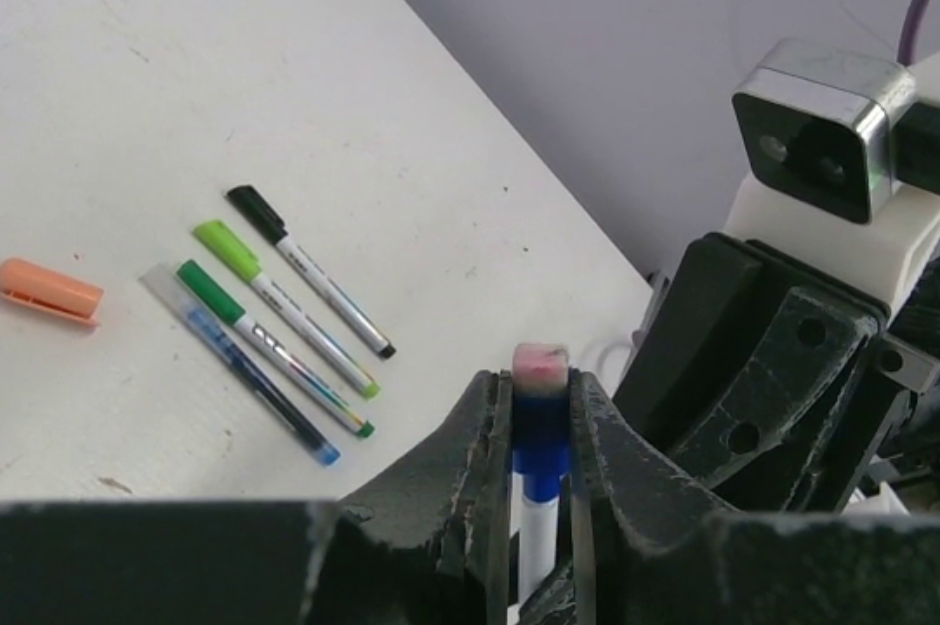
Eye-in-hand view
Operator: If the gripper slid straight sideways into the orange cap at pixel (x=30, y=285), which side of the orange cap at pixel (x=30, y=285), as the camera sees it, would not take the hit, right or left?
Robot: Left.
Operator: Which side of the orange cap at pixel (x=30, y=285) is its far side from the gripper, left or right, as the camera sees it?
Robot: Left.
